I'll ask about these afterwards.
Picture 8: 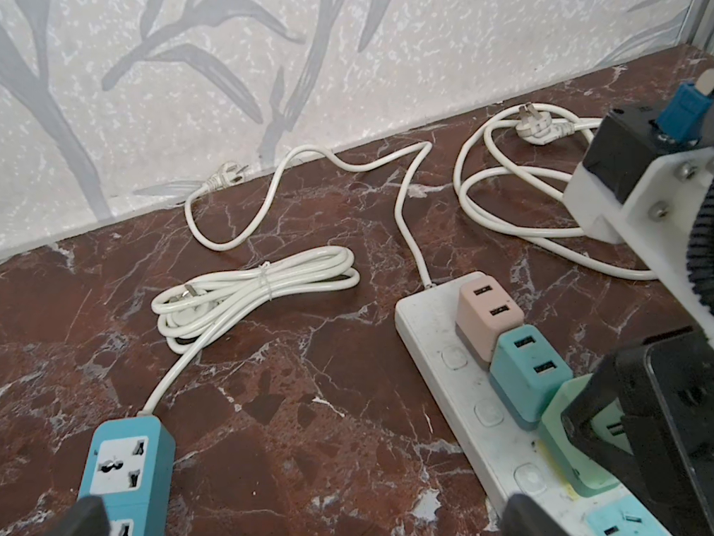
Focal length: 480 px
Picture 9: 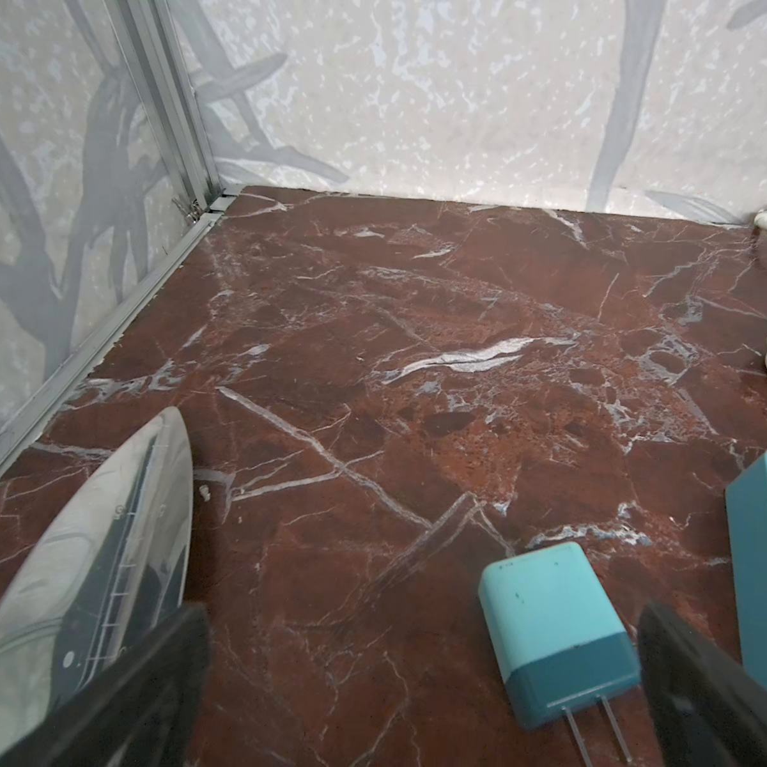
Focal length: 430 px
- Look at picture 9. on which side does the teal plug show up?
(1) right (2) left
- 1
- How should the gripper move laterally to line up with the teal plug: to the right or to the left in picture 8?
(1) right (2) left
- 1
